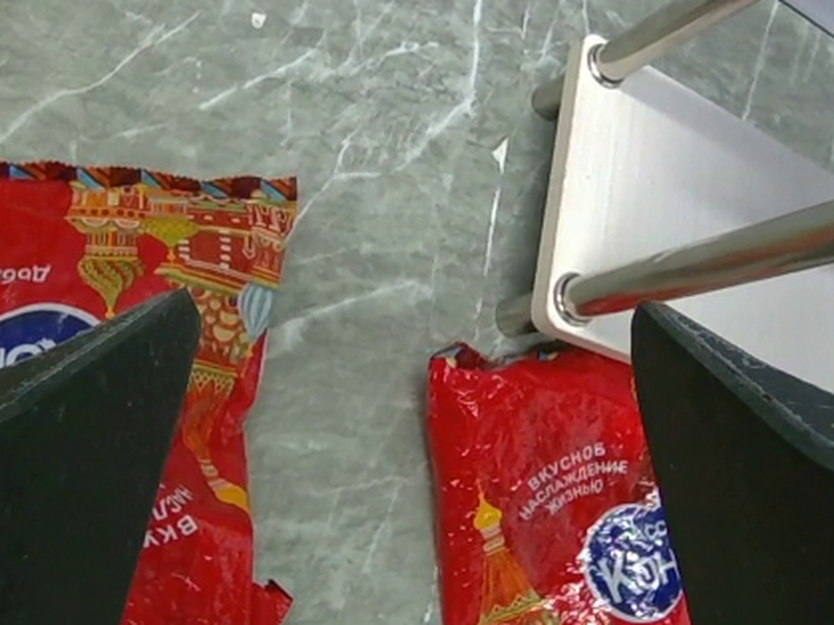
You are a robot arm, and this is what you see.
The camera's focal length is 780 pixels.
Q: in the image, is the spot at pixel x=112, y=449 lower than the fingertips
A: yes
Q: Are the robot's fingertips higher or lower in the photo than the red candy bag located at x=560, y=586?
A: higher
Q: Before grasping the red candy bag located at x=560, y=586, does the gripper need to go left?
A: no
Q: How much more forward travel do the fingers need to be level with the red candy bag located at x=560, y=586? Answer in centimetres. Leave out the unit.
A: 3.6
